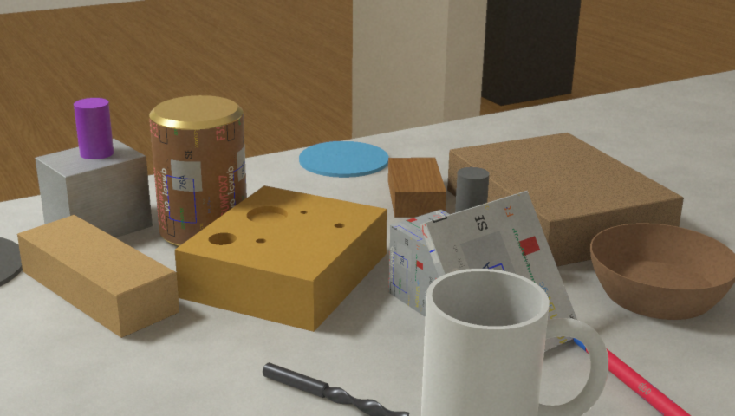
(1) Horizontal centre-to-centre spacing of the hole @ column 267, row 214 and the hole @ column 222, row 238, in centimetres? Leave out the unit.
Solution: 5
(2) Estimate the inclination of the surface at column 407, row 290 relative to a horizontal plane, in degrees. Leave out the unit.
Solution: 90
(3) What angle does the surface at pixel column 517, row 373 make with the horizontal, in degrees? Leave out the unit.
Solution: 90
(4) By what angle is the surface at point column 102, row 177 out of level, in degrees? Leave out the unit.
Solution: 90
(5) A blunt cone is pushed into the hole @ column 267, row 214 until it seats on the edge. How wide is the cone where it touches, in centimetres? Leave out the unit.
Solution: 3
